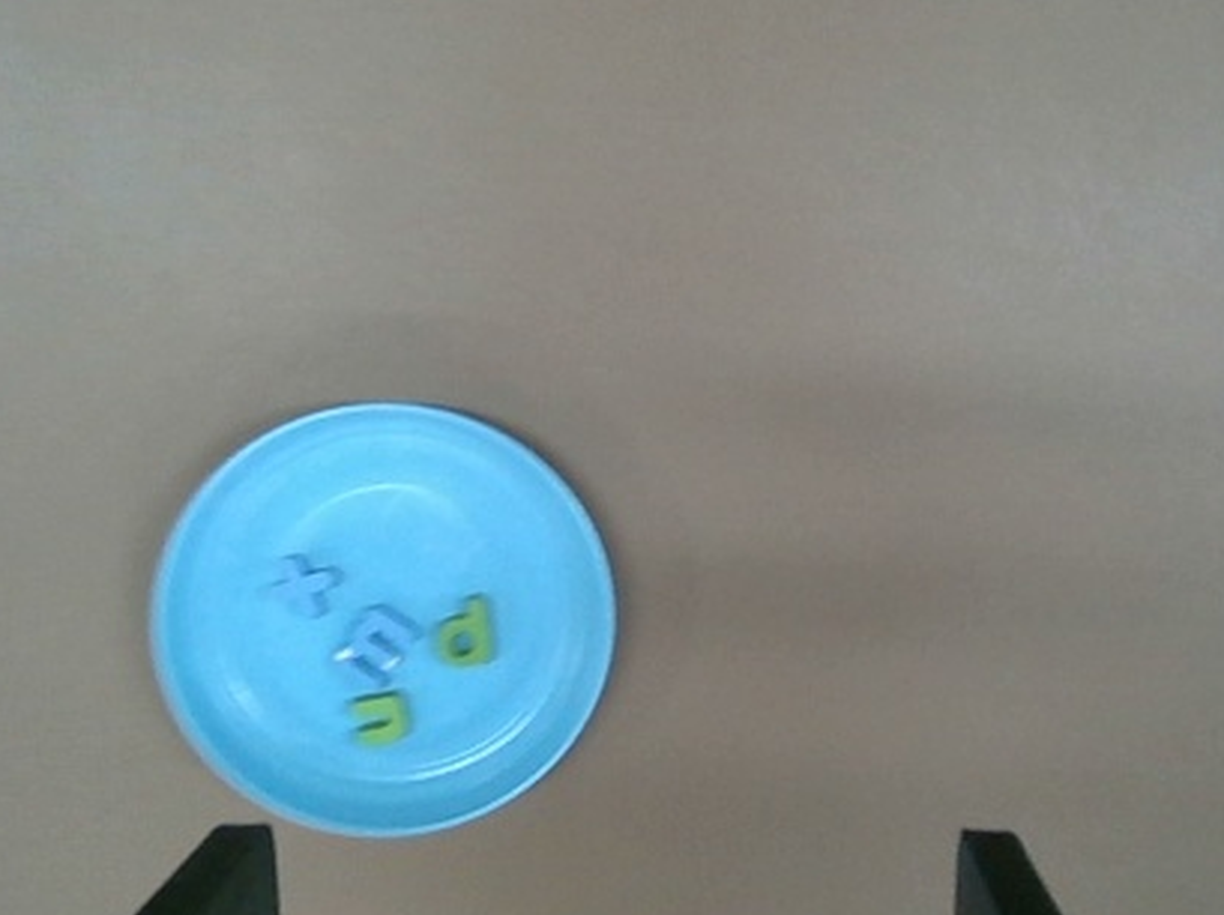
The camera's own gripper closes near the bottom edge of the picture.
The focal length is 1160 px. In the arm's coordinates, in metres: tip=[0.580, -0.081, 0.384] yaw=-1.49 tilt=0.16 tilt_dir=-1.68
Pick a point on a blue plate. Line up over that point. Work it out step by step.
Blue plate: at (384, 587)
Going straight down, the gripper lands at: (538, 503)
Error right in the picture ≈ -0.071 m
Error up in the picture ≈ -0.037 m
Picture right, in the arm's axes = (cos(yaw), sin(yaw)) = (cos(-1.49), sin(-1.49)) = (0.081, -0.997)
Picture up, in the arm's axes = (-sin(yaw), cos(yaw)) = (0.997, 0.081)
Move = error right · picture right + error up · picture up = -0.071 · (0.081, -0.997) + (-0.037) · (0.997, 0.081) = (-0.043, 0.068) m
Target = tip + move = (0.580, -0.081) + (-0.043, 0.068) = (0.537, -0.013) m
Length of the move = √((-0.043)² + 0.068²) = 0.080 m
Lined up before moving (within 0.02 m)? 0.080 ≥ 0.02, so no
